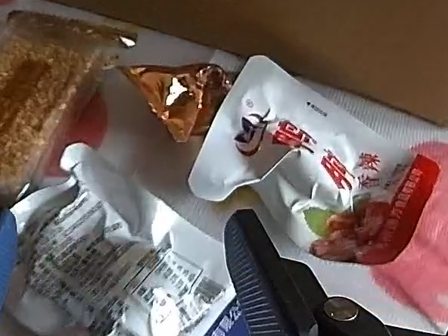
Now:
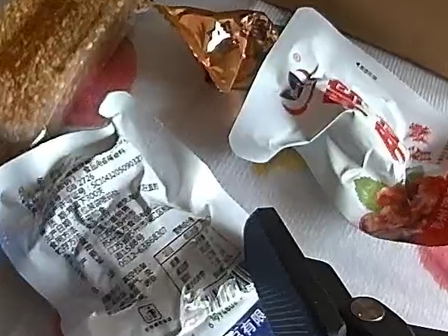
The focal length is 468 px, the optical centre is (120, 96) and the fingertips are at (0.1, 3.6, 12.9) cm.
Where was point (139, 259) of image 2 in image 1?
[111, 293]
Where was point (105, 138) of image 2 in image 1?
[68, 191]
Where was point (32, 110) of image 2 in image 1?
[16, 166]
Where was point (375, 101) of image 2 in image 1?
[325, 137]
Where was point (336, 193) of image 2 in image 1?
[287, 223]
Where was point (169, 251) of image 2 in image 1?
[135, 282]
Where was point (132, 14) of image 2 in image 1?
[100, 72]
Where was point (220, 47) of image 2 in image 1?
[178, 100]
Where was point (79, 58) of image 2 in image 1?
[54, 117]
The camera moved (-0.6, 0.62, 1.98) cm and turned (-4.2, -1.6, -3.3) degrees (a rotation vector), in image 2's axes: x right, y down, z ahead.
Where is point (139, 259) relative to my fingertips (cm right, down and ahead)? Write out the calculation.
Same point in image 1: (111, 293)
Lens distortion: too large to triangulate
Depth ~ 10.9 cm
Right of the camera ~ 0.5 cm
Down from the camera ~ 4.0 cm
Offset = (right, down, depth) - fingertips = (0.5, 4.0, 10.9) - (0.1, 3.6, 12.9) = (0.4, 0.4, -2.0) cm
Between the fingers? yes
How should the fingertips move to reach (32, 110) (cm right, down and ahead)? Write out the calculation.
Same point in image 1: (16, 166)
Lens distortion: too large to triangulate
Depth ~ 13.8 cm
Right of the camera = (x - centre x) * depth / focal length = (32 - 120) * 13.8 / 468 = -2.6 cm
Down from the camera = (y - centre y) * depth / focal length = (110 - 96) * 13.8 / 468 = 0.4 cm
Offset = (right, down, depth) - fingertips = (-2.6, 0.4, 13.8) - (0.1, 3.6, 12.9) = (-2.7, -3.2, 0.9) cm
Between the fingers? no
